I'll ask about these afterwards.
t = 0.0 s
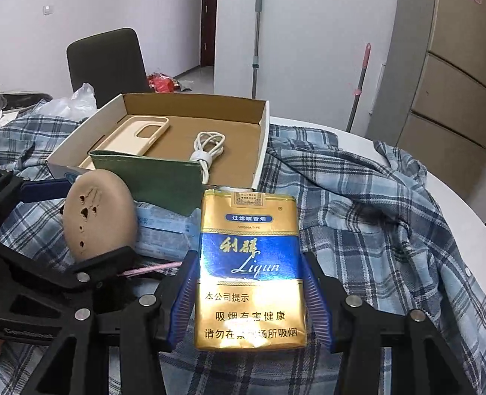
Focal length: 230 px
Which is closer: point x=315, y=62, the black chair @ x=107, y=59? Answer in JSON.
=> {"result": "black chair @ x=107, y=59"}
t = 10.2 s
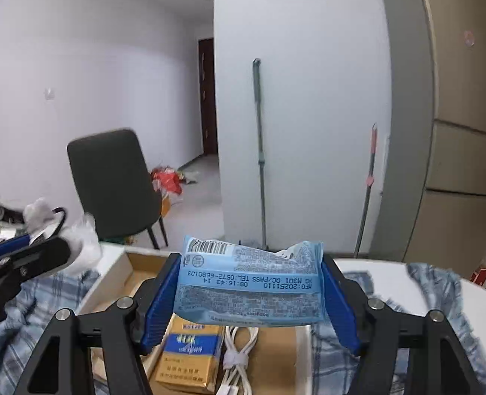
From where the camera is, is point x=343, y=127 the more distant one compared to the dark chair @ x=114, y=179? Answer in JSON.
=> {"result": true}
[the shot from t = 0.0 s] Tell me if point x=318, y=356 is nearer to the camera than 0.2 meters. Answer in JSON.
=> {"result": true}
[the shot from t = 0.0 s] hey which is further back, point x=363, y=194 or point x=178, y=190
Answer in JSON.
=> {"result": "point x=363, y=194"}
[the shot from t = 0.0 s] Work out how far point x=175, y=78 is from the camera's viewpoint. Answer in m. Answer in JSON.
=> {"result_m": 2.995}
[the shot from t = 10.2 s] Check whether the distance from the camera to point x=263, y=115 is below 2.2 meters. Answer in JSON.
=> {"result": true}
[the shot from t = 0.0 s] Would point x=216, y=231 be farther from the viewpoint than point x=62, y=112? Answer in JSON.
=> {"result": false}
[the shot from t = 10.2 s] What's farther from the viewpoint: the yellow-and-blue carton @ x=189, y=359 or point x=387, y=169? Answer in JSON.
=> {"result": "point x=387, y=169"}
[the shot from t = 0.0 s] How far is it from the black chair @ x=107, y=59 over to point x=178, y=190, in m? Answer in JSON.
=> {"result_m": 0.992}
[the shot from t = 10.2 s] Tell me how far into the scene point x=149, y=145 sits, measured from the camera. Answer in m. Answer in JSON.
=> {"result_m": 2.535}
